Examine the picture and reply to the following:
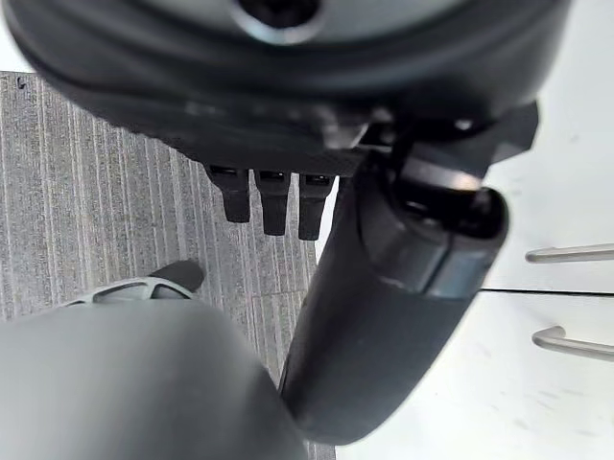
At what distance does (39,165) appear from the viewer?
50.6 cm

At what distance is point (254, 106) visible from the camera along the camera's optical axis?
4.8cm

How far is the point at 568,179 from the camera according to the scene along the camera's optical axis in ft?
0.632

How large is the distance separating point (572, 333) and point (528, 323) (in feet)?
0.106

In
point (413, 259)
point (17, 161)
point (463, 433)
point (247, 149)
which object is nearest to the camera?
point (413, 259)

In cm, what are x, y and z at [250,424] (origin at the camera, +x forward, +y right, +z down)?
(9.1, -2.2, 5.6)

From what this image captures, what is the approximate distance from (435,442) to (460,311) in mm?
407

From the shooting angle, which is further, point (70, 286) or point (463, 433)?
point (70, 286)

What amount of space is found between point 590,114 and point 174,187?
0.593 m

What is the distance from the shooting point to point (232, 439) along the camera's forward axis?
85 mm

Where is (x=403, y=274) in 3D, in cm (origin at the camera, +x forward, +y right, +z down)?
(5.1, 1.4, 0.6)

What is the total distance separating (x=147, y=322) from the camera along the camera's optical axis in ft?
0.431

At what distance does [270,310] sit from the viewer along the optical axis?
24.13 inches

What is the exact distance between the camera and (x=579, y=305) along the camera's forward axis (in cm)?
19.5

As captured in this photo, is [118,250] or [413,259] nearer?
[413,259]

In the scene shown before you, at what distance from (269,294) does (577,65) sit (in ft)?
1.822

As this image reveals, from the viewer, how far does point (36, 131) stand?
508mm
